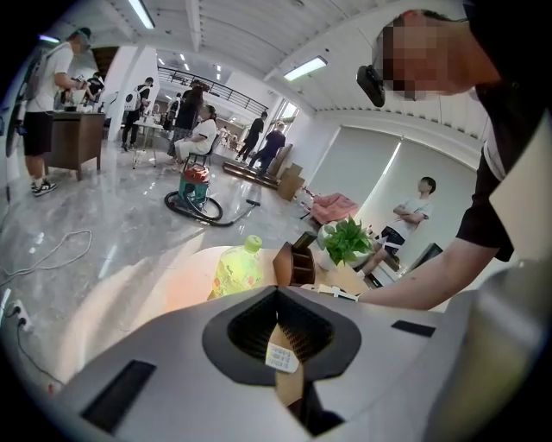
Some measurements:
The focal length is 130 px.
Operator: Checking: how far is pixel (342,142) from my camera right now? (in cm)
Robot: 279.3 cm.
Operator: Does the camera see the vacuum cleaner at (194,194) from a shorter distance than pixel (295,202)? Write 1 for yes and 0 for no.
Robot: 1
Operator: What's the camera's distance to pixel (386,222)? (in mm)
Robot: 1900 mm.
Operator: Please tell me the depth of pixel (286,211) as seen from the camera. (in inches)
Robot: 105.8 in.
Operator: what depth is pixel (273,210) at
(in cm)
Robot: 238.7 cm.
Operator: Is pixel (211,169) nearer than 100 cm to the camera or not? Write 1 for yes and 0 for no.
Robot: 0
